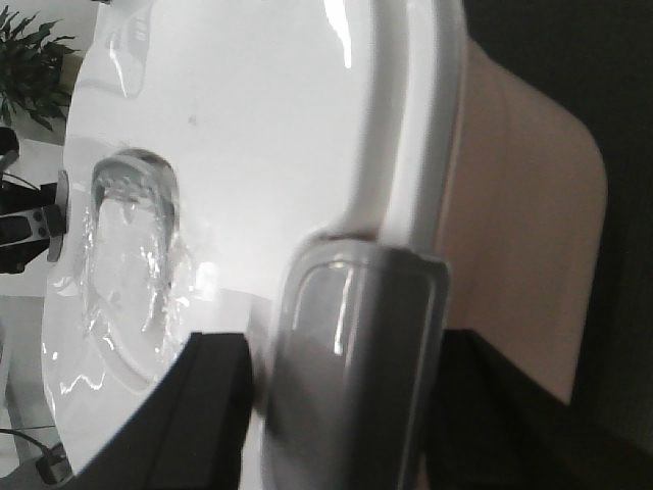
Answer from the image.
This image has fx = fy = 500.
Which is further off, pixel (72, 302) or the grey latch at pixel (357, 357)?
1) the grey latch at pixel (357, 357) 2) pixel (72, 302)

2) pixel (72, 302)

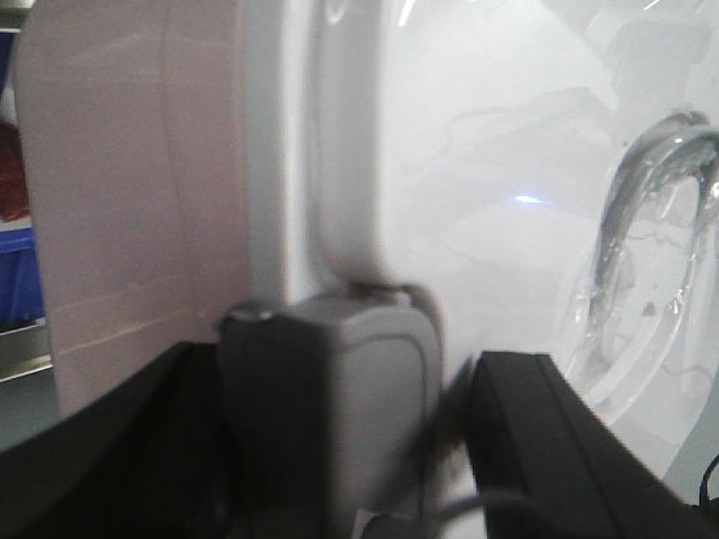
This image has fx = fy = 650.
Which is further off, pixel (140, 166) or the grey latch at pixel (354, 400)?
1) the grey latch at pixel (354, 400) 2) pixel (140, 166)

2) pixel (140, 166)

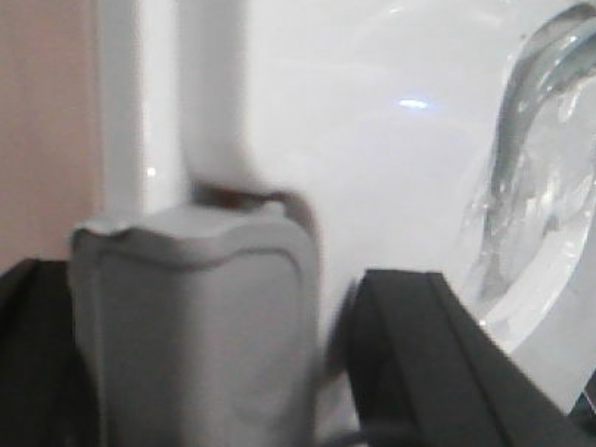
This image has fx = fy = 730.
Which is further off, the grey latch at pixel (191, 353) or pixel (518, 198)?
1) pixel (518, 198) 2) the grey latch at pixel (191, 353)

1) pixel (518, 198)

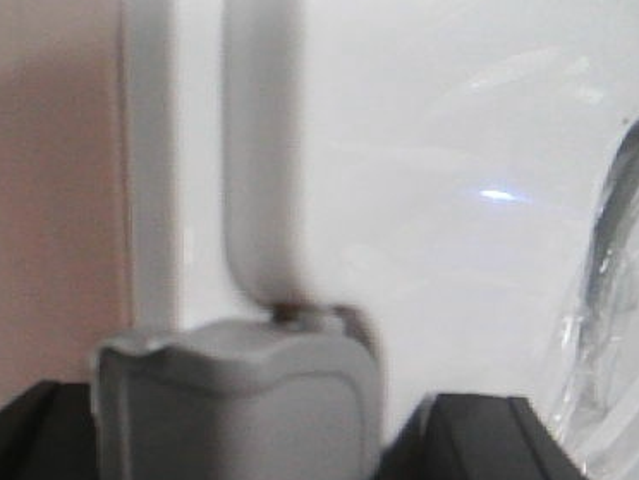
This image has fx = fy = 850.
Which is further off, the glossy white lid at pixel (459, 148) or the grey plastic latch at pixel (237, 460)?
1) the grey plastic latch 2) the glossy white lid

2) the glossy white lid

